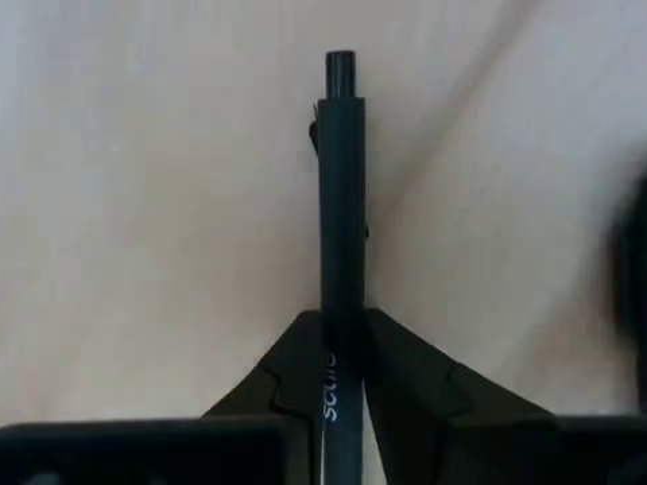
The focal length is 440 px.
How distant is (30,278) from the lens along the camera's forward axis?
0.348 ft

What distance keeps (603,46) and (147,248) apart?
10.5cm

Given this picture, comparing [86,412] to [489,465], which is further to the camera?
[86,412]

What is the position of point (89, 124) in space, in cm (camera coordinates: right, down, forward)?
(-5.5, -2.8, 9.9)

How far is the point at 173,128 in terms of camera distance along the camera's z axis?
0.097 m

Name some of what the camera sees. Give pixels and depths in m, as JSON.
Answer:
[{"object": "dark pen", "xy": [340, 202], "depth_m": 0.091}]

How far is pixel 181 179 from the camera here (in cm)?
9.9

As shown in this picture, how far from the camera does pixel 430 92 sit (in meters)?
0.091

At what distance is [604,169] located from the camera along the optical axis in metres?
0.090

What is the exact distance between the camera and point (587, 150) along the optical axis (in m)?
0.090

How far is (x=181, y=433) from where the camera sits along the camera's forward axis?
34mm

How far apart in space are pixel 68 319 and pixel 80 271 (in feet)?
0.044

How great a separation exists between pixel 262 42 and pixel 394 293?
0.061 m

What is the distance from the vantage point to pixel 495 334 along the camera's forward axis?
97 millimetres

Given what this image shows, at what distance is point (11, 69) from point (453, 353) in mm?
122

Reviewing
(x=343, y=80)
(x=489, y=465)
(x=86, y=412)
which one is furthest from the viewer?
(x=86, y=412)

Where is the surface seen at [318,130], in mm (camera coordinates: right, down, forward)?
(-1, -23, 91)

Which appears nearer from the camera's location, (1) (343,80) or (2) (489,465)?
(2) (489,465)
